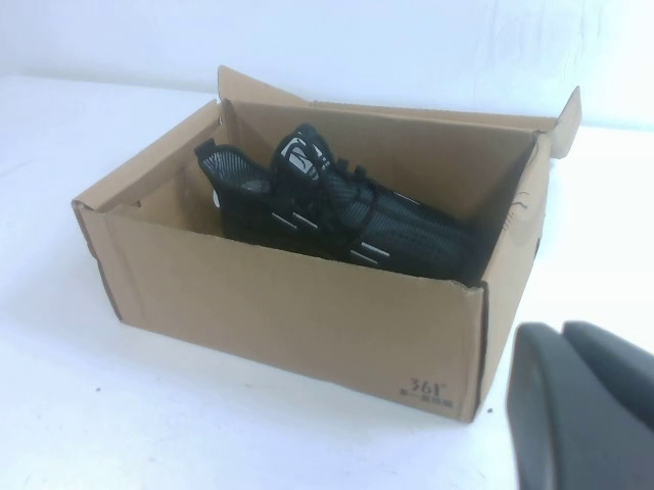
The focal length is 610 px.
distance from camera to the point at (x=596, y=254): 569 mm
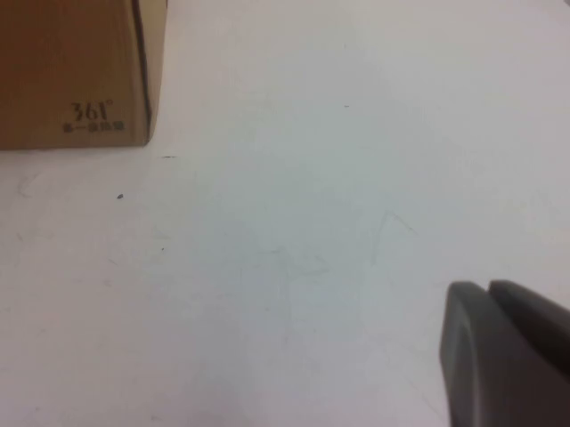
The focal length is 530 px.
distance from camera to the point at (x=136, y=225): 305 mm
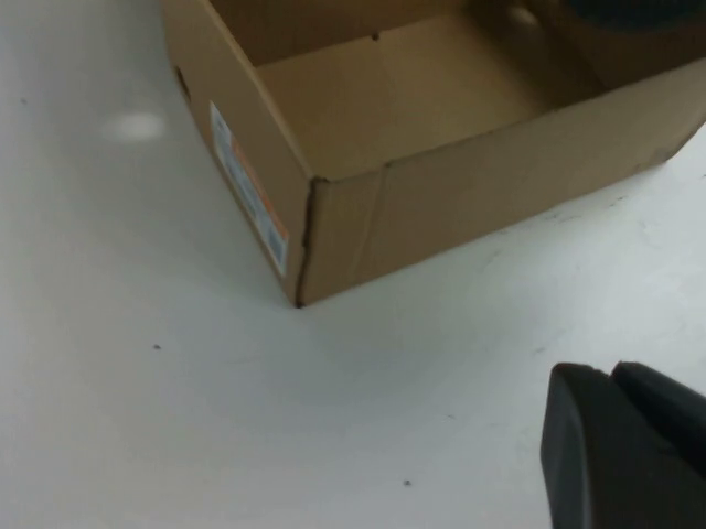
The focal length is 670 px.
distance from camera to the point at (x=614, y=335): 432 mm
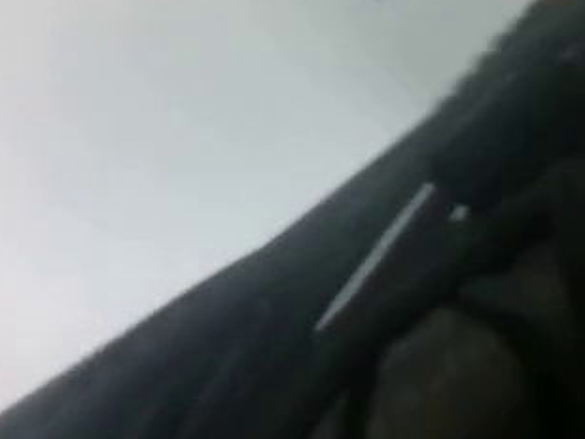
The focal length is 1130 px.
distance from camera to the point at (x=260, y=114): 448 mm
